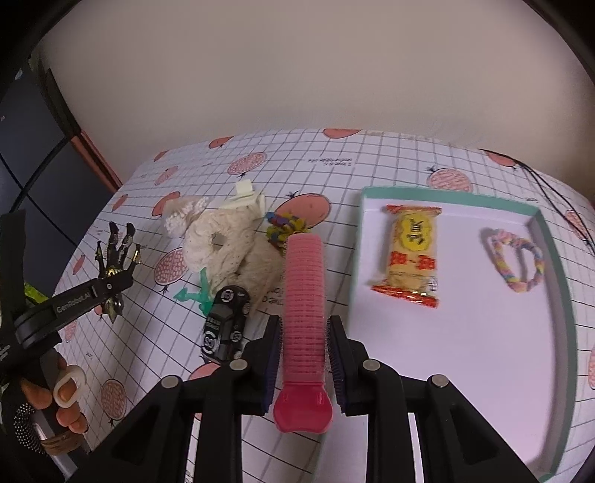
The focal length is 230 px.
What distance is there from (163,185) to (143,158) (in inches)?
23.11

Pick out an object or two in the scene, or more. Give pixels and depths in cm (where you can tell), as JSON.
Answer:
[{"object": "pastel braided loop bracelet", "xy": [515, 258]}, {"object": "pink ribbed cylindrical hair roller", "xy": [303, 297], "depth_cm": 11.2}, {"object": "crinkled yellow-and-orange snack packet", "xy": [411, 256], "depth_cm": 17.0}]

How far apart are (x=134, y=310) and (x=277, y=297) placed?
215mm

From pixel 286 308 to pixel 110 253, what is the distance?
0.207 meters

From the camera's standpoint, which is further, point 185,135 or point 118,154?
point 118,154

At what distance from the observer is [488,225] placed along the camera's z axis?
0.189 metres

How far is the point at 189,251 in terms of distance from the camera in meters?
0.217

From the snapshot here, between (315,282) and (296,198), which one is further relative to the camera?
(296,198)

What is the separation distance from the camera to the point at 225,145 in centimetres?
44.6

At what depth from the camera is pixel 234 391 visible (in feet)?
0.218

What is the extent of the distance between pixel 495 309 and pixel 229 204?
30.7cm

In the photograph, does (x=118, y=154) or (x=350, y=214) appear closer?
(x=350, y=214)

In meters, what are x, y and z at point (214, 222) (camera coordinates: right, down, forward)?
(-0.090, -0.041, 0.223)

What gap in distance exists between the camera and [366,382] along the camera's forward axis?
0.236ft

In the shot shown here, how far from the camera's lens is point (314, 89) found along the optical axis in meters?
0.339

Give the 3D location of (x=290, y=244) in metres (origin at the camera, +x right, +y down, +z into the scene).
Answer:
(-0.006, -0.010, 0.129)

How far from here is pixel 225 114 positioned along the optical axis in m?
0.446

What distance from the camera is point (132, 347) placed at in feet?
0.721
